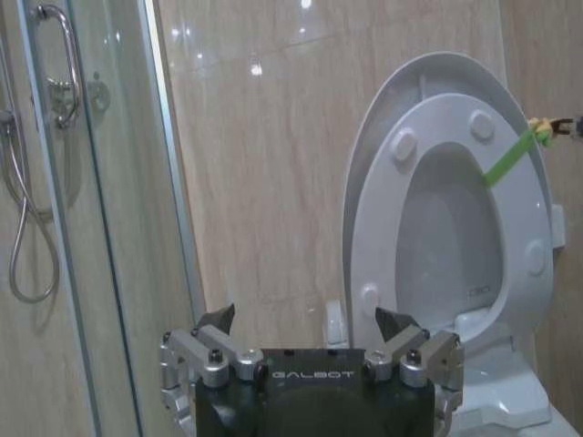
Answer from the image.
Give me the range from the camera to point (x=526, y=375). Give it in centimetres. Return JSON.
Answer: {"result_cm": 61}
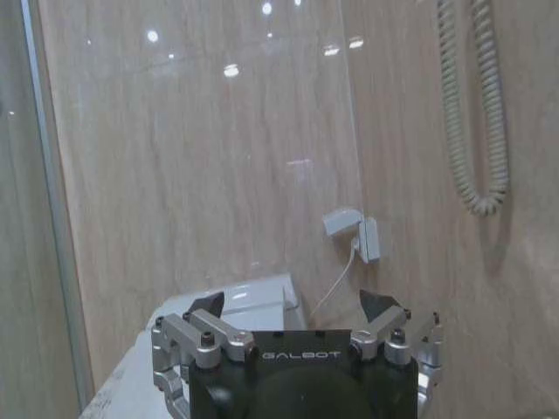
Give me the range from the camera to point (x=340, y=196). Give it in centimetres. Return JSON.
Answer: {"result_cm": 95}
